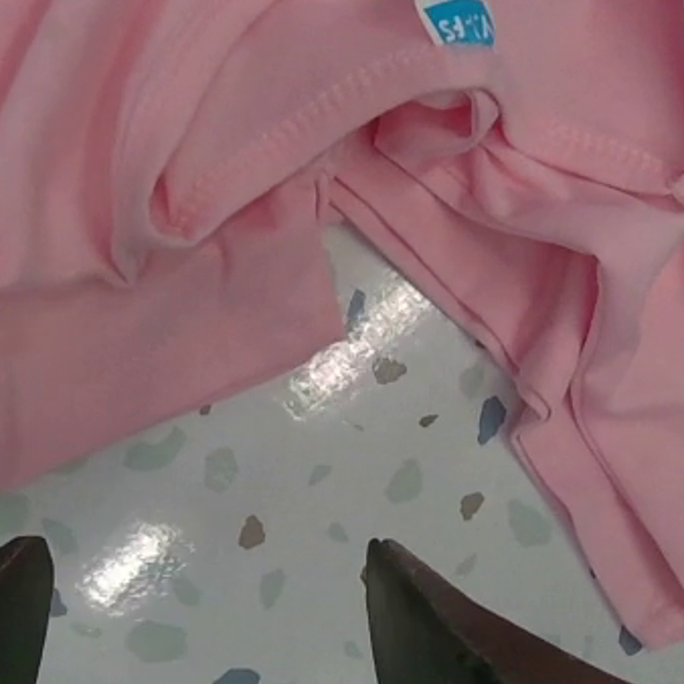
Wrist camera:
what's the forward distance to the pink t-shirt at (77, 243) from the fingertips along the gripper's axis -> 9.3 centimeters
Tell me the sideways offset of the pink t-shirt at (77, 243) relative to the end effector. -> 3.6 centimeters to the left
